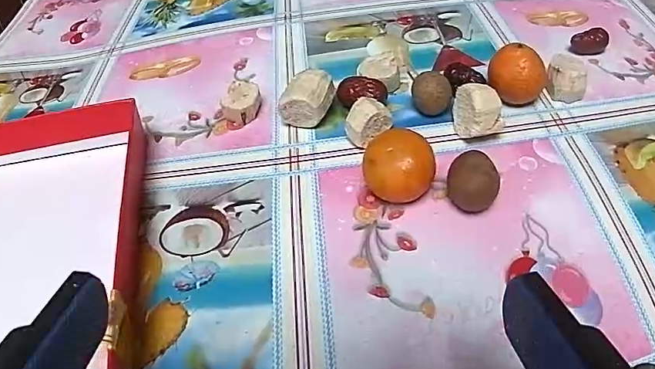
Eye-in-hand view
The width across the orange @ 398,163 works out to 3.1 cm.
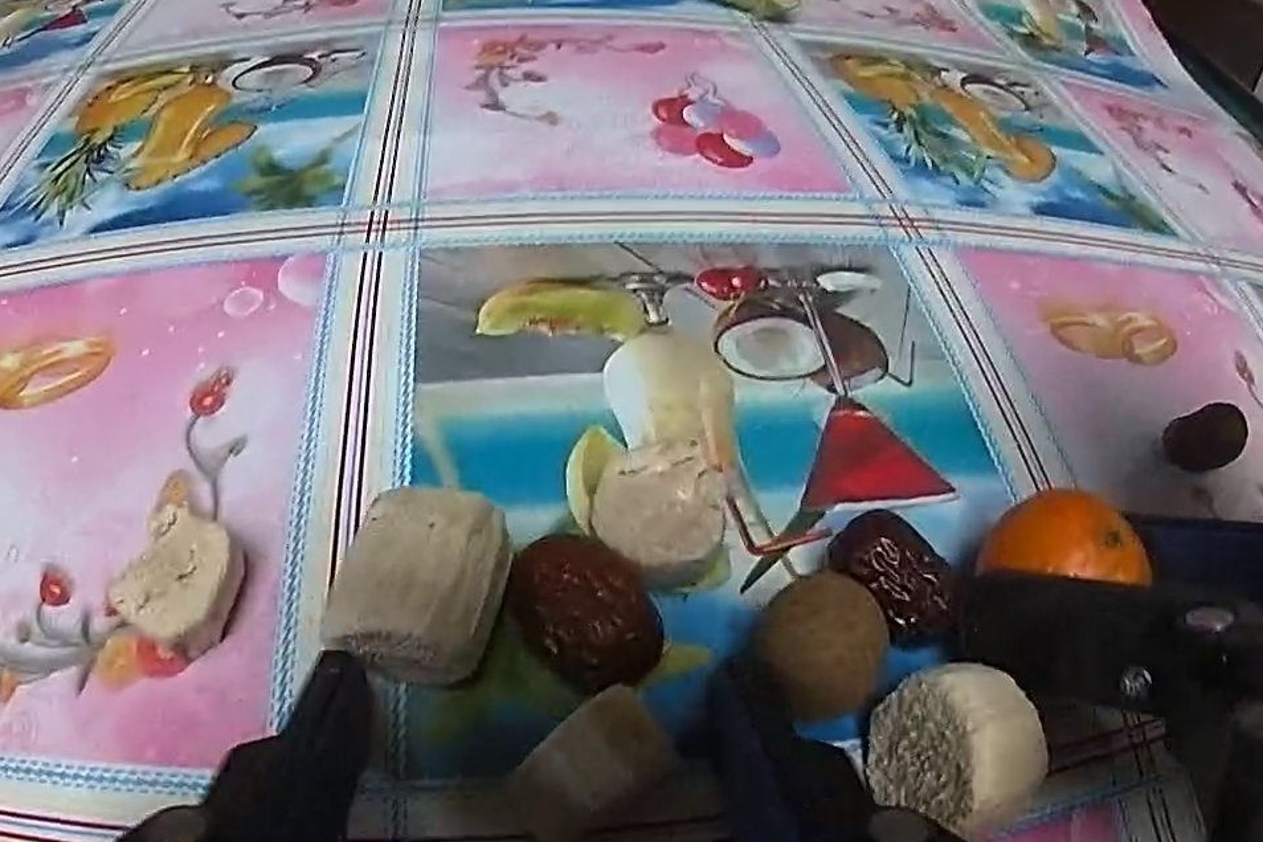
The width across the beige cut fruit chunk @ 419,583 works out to 2.4 cm.
